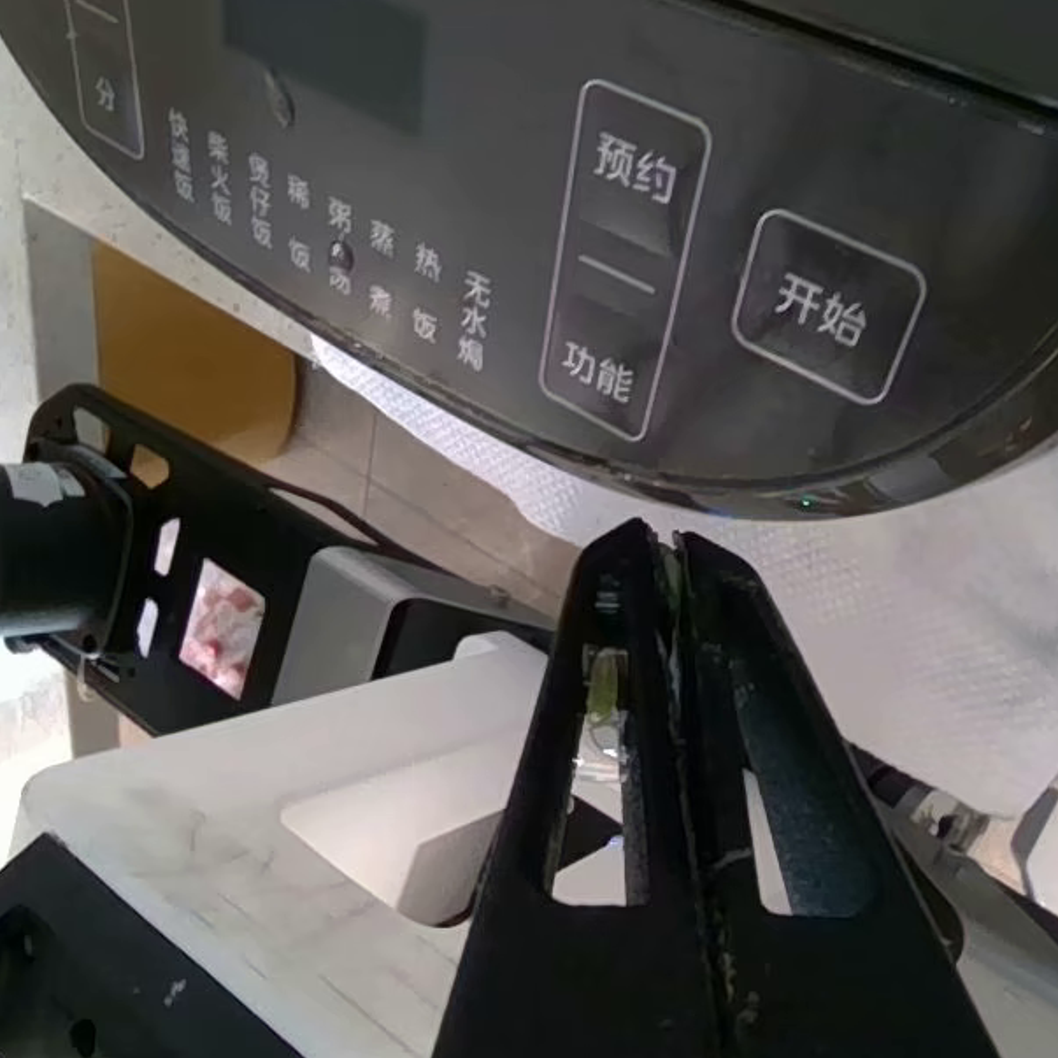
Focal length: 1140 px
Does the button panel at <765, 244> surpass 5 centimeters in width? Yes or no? No.
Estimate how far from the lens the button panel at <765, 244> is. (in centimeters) 13.8 centimeters.
